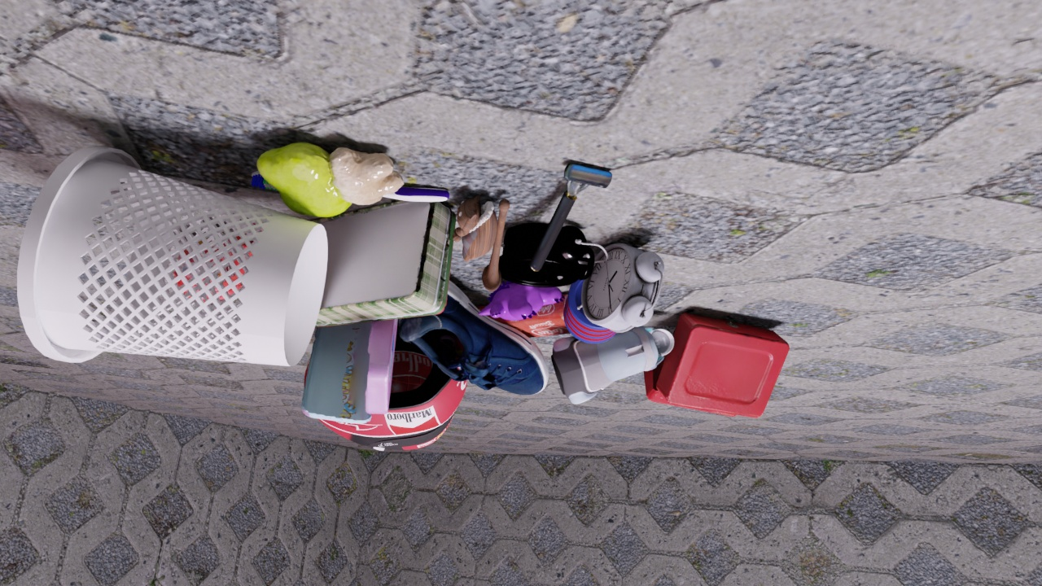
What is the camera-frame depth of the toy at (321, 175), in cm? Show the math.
Opposite edges: (256, 165), (403, 185)
Actual size across the view ≈ 13.1 cm
Size in pixels = √((403 − 256)² + (185 − 165)²) = 148 px
Focal length ≈ 750 px
Distance from the camera = focal length × actual size ÷ size in pixels = 750 × 13.1 ÷ 148 = 66.4 cm
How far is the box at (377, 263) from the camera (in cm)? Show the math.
Opposite edges: (327, 263), (451, 263)
Actual size across the view ≈ 12.7 cm
Size in pixels = 451 − 327 = 124 px
Distance from the camera = focal length × actual size ÷ size in pixels = 750 × 12.7 ÷ 124 = 76.8 cm
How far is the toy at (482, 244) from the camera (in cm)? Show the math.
Opposite edges: (500, 199), (491, 291)
Actual size across the view ≈ 9.1 cm
Size in pixels = √((500 − 491)² + (291 − 199)²) = 92 px
Distance from the camera = focal length × actual size ÷ size in pixels = 750 × 9.1 ÷ 92 = 74.2 cm
